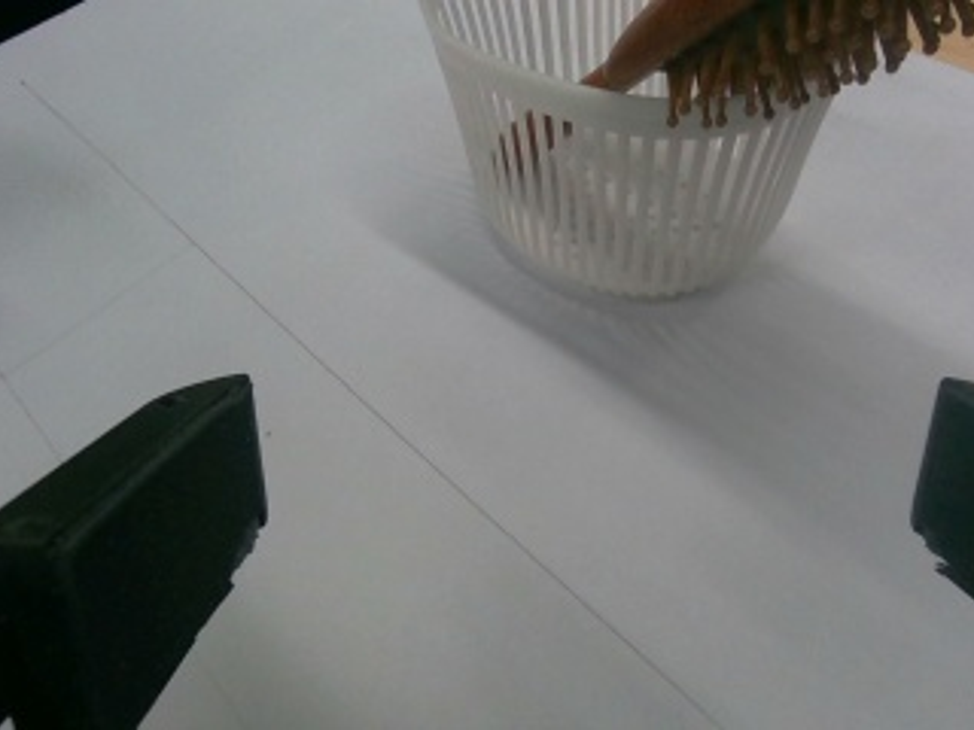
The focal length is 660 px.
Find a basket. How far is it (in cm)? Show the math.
Position in the image: (631, 205)
Edges: (467, 149), (808, 149)
Span in the image = 808 − 467 = 341 px
Real span ≈ 11.5 cm
Distance = focal length × real span / span in the image = 660 × 11.5 / 341 = 22.3 cm
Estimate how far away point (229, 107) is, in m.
0.35
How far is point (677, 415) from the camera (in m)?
0.23
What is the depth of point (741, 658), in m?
0.19
